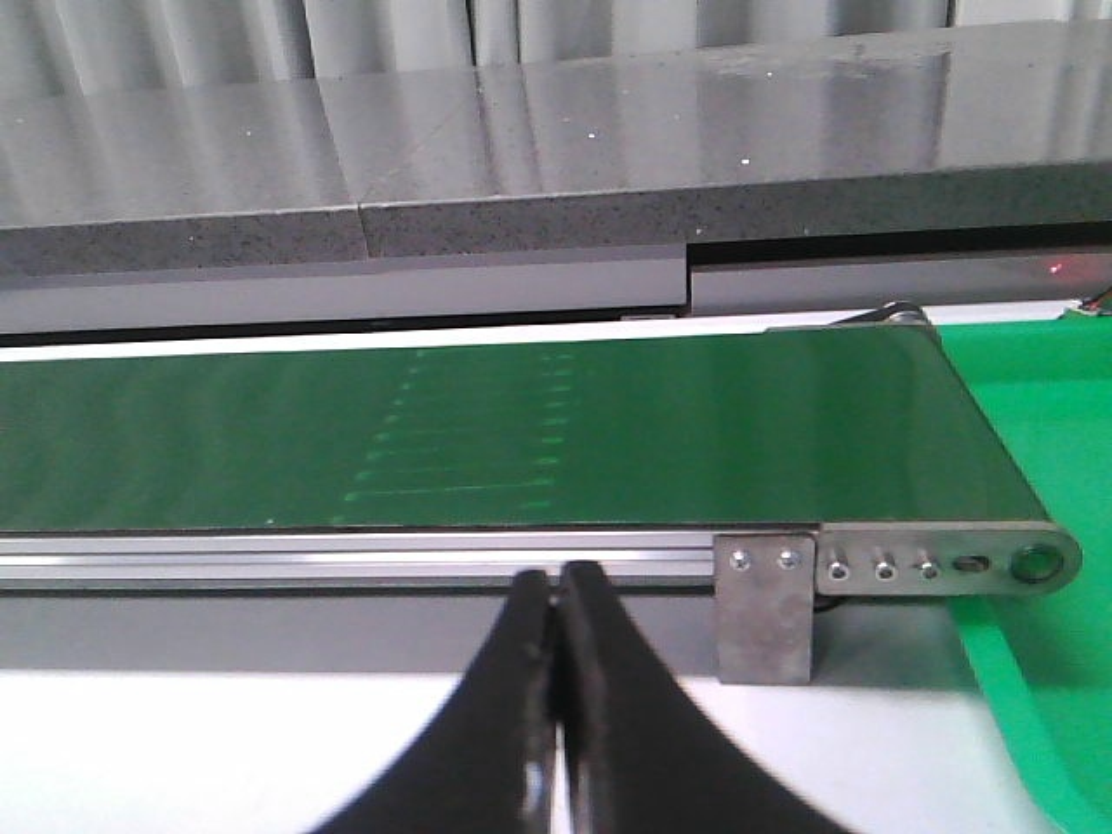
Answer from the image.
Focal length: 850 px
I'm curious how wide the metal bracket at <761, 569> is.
1.3in.
